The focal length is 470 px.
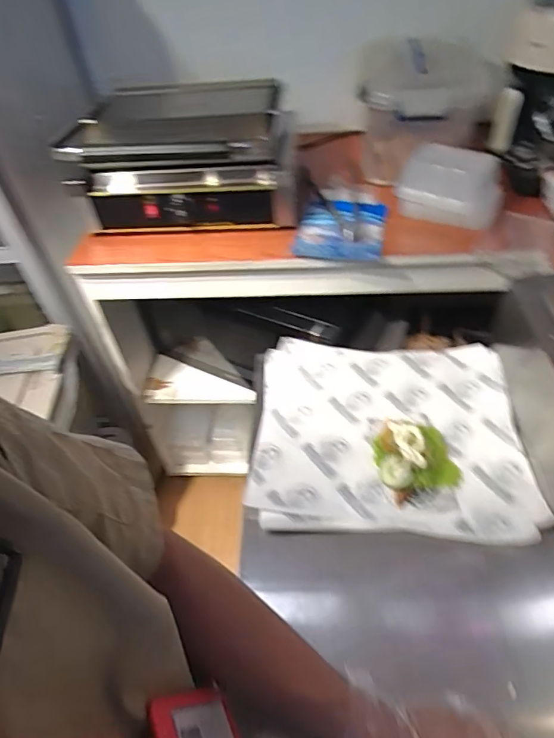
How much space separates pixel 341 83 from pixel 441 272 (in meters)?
0.50

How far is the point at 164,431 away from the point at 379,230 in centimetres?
87.0

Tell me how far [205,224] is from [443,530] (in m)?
0.69

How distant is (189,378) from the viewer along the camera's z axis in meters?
1.29

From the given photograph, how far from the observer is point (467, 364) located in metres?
0.75

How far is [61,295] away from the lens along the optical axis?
99.0 cm

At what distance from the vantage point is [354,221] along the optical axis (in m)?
0.92

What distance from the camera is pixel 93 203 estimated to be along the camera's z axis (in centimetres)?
93.2

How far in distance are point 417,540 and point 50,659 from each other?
17.82 inches

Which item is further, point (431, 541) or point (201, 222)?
point (201, 222)

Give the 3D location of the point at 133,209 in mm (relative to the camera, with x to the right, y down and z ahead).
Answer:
(-282, -313, 921)

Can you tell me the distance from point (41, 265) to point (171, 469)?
0.78 metres

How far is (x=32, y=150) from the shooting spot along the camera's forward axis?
87.5 centimetres

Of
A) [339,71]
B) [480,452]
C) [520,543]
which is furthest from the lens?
[339,71]

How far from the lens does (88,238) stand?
0.96 metres

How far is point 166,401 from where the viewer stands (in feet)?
4.18

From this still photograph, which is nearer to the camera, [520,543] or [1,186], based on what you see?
[520,543]

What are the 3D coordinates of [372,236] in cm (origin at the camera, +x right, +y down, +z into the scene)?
(18.1, -25.3, 89.7)

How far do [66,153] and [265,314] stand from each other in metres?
0.47

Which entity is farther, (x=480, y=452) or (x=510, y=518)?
(x=480, y=452)

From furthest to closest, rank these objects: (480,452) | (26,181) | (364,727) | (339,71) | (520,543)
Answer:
(339,71), (26,181), (480,452), (520,543), (364,727)

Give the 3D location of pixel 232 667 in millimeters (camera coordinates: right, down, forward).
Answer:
(-34, 229, 361)

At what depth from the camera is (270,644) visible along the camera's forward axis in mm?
360
